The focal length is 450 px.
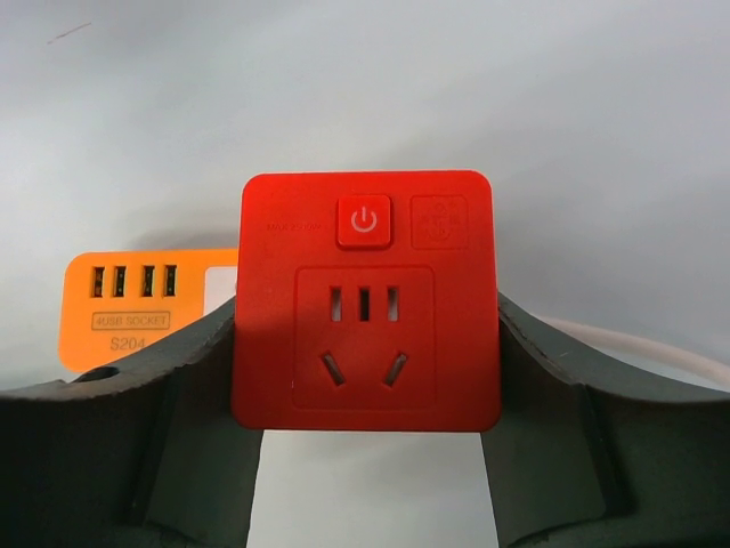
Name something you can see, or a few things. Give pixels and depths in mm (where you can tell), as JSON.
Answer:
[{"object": "red socket cube", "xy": [366, 303], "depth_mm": 109}, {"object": "white cord", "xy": [640, 348]}]

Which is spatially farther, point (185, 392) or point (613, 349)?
point (613, 349)

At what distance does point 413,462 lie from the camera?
0.653 ft

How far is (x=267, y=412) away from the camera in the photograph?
0.104 meters

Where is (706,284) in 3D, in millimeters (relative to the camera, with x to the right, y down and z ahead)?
(156, 14, 204)

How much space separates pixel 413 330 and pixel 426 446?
0.118 metres

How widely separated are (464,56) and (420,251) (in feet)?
0.559

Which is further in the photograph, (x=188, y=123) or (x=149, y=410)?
(x=188, y=123)

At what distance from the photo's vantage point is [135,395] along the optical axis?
63mm

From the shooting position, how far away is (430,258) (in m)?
0.109

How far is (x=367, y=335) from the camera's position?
0.106 metres

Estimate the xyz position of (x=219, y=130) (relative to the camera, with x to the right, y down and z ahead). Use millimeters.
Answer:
(-83, -69, 242)

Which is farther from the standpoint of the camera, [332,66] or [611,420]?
[332,66]

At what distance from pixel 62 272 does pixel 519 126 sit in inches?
9.90

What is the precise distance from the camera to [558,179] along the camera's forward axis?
22.0 centimetres

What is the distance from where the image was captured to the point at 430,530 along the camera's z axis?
7.54 inches

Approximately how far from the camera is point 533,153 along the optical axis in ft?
0.735

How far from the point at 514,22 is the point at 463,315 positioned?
20.0cm
